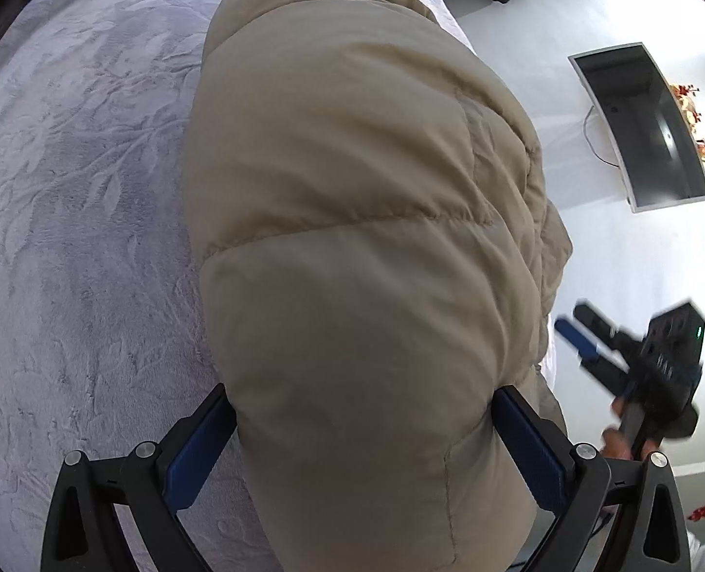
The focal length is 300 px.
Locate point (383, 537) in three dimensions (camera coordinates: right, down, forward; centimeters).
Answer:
(1.0, 9.4, 8.3)

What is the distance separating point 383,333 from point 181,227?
0.368 ft

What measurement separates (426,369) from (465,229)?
0.154 ft

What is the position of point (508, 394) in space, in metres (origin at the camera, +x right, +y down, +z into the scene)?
(0.059, 0.041, 0.098)

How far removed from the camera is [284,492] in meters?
0.09

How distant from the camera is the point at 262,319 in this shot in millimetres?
86

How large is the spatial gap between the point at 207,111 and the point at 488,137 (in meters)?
0.12

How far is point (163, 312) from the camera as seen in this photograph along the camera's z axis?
11.7 centimetres

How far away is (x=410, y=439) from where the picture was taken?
8.4 cm

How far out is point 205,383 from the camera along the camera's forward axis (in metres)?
0.12

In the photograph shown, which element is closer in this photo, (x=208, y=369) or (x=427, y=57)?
(x=427, y=57)

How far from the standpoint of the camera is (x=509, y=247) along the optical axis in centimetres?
10.1

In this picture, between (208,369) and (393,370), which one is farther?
(208,369)

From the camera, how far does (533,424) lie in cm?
7.9

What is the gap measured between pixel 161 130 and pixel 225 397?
0.14 meters

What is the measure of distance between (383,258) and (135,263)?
0.11m

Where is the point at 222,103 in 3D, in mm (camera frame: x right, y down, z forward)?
(-53, -74, 97)

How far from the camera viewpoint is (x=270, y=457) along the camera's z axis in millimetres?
91

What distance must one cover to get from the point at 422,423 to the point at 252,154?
10.2 cm

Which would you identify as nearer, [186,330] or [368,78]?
[368,78]

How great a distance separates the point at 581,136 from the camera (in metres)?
0.88
